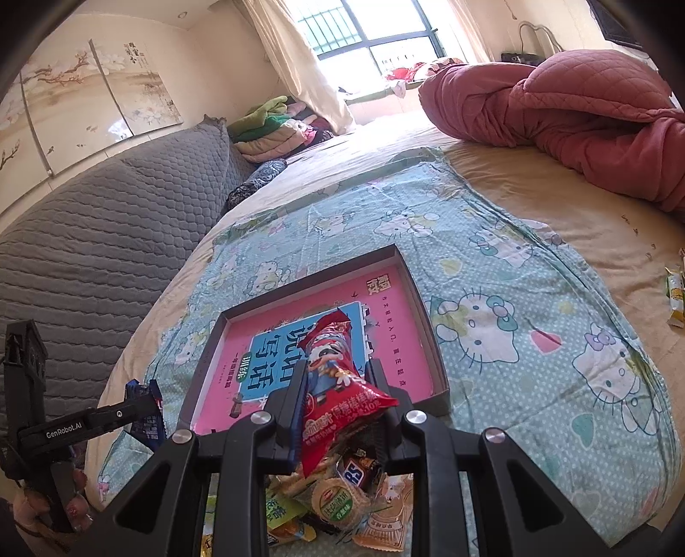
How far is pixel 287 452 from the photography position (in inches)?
2.57

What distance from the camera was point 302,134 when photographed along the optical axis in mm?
1586

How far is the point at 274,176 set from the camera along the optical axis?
128.7 cm

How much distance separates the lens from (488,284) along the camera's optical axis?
0.270 meters

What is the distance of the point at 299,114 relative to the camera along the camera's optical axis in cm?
184.2

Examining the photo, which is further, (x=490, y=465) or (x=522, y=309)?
(x=522, y=309)

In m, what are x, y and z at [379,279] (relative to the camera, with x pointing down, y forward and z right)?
(-0.026, 0.346, 0.054)

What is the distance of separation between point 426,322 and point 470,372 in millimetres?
64

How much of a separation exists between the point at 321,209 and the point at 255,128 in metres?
1.456

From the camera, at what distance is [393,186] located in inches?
22.02

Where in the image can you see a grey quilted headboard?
(86, 240)

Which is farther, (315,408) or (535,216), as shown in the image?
(535,216)

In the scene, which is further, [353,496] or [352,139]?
[352,139]

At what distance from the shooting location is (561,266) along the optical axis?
229 millimetres

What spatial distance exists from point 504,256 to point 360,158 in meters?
0.737

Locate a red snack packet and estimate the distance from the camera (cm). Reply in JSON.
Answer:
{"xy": [338, 377], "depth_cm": 9.1}

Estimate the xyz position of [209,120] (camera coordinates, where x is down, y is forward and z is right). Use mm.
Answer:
(-1314, 1418, -955)

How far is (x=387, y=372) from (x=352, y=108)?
2792mm

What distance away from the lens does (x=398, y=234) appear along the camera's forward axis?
41.6 cm
